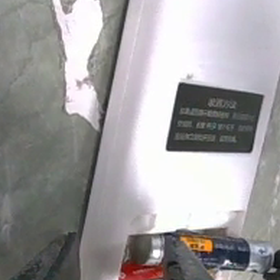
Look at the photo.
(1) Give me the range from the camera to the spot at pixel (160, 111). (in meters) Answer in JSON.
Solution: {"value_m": 0.149}
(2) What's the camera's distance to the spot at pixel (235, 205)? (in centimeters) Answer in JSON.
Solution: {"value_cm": 18.1}
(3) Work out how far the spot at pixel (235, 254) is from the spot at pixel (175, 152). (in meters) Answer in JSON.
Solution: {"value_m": 0.041}
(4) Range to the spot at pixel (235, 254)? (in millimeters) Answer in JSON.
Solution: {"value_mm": 177}
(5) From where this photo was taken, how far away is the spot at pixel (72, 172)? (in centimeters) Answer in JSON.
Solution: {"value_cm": 15.7}
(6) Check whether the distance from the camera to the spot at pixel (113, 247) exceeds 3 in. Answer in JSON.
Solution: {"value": true}
